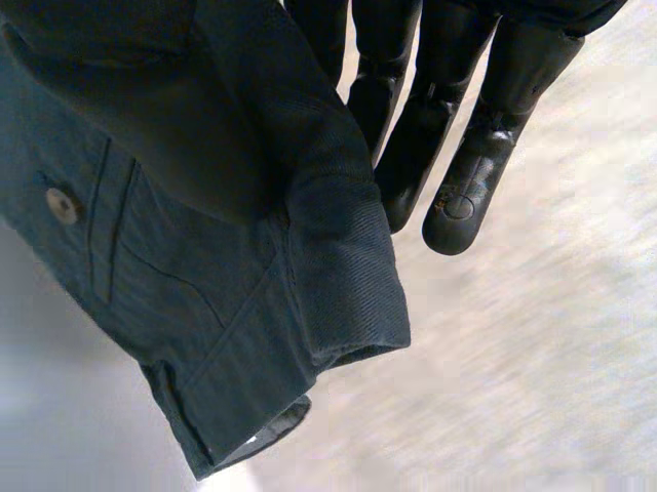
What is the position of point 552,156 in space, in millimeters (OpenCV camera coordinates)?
(318, -121, 560)

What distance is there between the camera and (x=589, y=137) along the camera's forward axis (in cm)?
55.6

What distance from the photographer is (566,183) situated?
1.813 feet

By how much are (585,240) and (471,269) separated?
15.4 centimetres

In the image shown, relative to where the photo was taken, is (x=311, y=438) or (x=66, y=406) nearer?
(x=66, y=406)

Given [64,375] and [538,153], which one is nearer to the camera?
[64,375]

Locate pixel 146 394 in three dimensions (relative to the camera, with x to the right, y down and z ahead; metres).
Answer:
(-0.227, 0.193, 0.511)

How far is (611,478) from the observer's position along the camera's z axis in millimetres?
487

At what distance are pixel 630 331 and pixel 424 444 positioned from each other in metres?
0.302

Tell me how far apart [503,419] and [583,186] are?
33.2 centimetres

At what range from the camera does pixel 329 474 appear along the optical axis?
1.737 ft

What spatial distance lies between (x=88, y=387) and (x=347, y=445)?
1.058 feet

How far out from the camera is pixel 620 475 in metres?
0.486

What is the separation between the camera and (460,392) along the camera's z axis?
529 millimetres

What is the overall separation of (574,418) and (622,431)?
5.5 cm

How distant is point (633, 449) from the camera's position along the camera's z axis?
1.604 feet

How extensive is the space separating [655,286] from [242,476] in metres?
0.598

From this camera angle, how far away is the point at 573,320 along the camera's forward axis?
1.729 feet

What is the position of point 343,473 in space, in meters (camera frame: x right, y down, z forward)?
(0.024, 0.303, 0.528)

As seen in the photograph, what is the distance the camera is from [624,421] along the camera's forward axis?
1.626 ft
